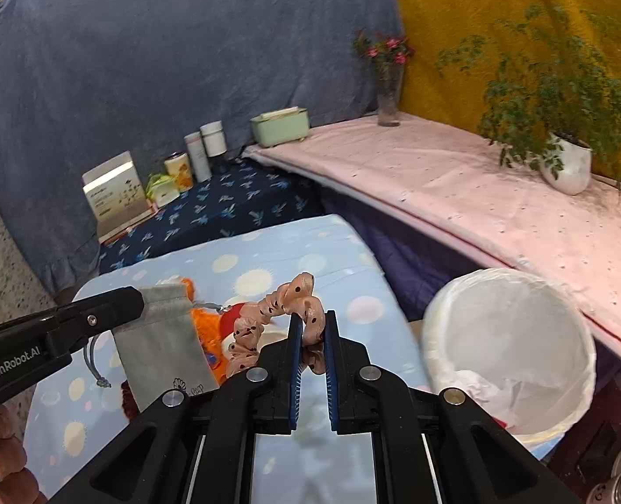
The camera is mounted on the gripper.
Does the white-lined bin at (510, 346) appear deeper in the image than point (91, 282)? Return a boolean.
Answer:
false
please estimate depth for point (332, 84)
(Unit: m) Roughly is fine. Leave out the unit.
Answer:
1.02
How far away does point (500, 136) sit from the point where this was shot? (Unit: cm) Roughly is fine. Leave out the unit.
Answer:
48
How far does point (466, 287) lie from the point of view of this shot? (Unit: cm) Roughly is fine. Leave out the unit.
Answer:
33
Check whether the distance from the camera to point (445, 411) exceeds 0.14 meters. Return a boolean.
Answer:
false
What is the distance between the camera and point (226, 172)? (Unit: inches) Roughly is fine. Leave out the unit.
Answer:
39
